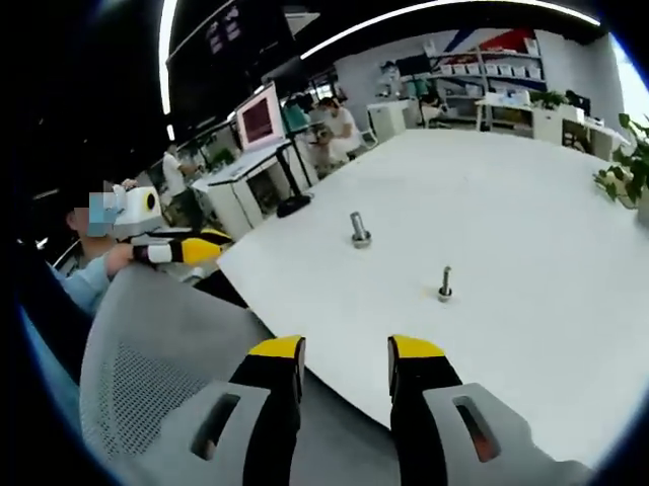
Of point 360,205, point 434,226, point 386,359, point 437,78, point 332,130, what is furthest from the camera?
point 437,78

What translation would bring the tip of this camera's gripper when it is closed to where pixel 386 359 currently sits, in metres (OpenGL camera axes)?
(0.047, -0.089, -0.104)

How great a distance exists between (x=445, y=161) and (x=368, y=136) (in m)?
2.116

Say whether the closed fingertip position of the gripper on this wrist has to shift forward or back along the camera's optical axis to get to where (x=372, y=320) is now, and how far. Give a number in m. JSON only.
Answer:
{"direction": "forward", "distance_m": 0.156}

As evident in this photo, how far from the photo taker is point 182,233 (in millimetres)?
240

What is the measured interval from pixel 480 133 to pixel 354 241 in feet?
3.110

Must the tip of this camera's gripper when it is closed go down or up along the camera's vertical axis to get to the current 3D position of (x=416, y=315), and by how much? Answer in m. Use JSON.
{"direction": "down", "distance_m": 0.044}

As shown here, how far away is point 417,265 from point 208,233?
1.072 feet

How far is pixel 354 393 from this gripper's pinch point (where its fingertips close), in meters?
0.146

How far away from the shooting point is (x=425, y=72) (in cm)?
276.9

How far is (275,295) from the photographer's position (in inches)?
14.99

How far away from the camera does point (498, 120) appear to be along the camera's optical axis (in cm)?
291.4

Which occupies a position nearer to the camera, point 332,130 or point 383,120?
point 332,130

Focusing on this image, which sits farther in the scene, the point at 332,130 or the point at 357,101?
the point at 357,101

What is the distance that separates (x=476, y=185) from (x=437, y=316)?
0.388 meters

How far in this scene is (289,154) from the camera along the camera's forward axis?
213.1 cm

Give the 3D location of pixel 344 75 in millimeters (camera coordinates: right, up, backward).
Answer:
(115, 4233, -4226)

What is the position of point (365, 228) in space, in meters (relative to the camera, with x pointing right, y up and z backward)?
(0.055, 0.031, -0.457)

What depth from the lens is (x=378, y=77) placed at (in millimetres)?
4037

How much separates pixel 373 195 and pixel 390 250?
229mm

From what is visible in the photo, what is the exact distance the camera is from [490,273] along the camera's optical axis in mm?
270

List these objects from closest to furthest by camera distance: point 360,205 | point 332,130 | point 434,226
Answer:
point 434,226 < point 360,205 < point 332,130

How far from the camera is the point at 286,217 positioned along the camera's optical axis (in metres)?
0.620

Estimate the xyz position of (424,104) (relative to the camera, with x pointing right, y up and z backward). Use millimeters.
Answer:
(1684, 2749, -3398)

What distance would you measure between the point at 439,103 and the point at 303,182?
3.552 meters

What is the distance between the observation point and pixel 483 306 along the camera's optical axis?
0.237 meters
